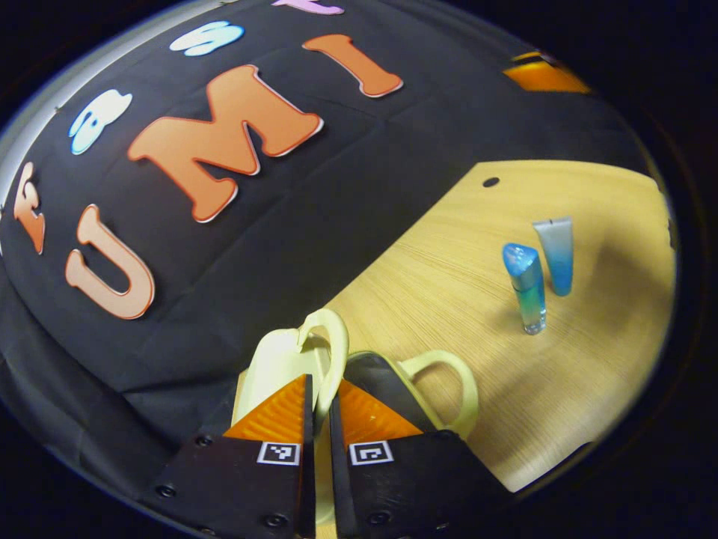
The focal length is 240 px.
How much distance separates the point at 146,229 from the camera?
1.215 ft

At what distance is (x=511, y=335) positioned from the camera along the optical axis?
276 mm

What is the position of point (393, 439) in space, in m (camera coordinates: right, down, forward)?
(0.017, 0.074, 0.070)

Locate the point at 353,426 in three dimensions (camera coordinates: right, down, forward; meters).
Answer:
(0.001, 0.080, 0.086)

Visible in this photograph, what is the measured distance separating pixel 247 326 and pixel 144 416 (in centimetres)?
68.1

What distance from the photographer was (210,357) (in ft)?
1.824

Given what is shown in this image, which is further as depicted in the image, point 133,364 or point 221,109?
point 133,364

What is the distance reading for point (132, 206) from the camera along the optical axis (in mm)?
333

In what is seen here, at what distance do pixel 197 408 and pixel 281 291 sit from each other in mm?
622

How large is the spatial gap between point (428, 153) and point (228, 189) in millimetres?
560

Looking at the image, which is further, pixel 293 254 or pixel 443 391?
pixel 293 254

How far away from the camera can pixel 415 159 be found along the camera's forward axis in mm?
599

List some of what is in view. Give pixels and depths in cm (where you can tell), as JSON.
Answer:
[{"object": "blue bottle", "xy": [526, 288]}, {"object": "black cloth wall", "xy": [288, 224], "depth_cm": 52.8}, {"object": "pale yellow suitcase", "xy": [276, 363]}, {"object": "desk", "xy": [436, 284], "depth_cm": 47.2}, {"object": "blue-and-white tube", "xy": [556, 251]}]

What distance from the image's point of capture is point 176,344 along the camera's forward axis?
19.48 inches

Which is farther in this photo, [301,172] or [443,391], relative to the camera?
[301,172]

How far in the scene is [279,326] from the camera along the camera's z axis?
61.3 centimetres

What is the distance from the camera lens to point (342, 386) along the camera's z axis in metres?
0.126

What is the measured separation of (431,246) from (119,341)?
3.125ft
